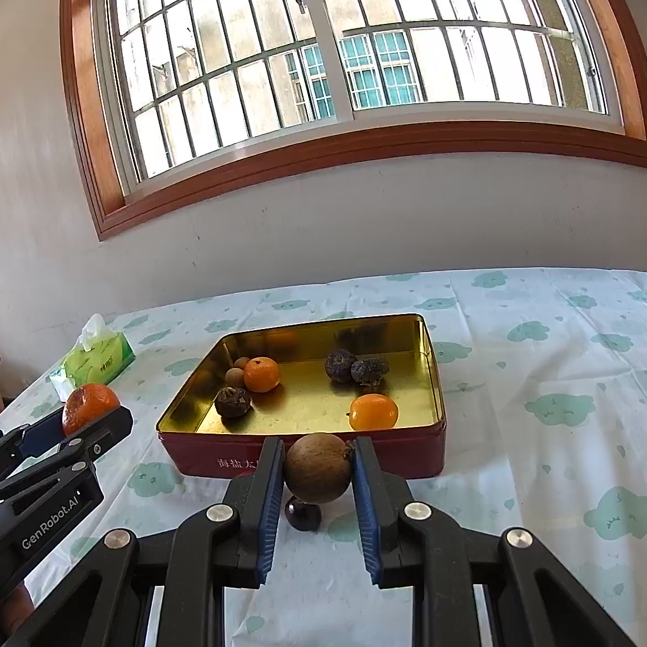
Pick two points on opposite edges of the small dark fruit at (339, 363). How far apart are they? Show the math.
Physical size ≈ 3.6 cm
Edge pixels: (335, 381), (343, 349)
Apparent size = √((343 - 335)² + (381 - 349)²) = 33 px
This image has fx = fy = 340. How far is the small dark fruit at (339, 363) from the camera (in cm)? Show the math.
Distance from the camera = focal length × physical size / apparent size = 340 × 3.6 / 33 = 37.1 cm
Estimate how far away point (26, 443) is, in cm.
14.6
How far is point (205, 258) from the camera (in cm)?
82.3
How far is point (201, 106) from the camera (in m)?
0.795
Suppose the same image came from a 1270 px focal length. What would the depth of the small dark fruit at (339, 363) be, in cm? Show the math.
Distance from the camera = focal length × physical size / apparent size = 1270 × 3.6 / 33 = 138.5 cm
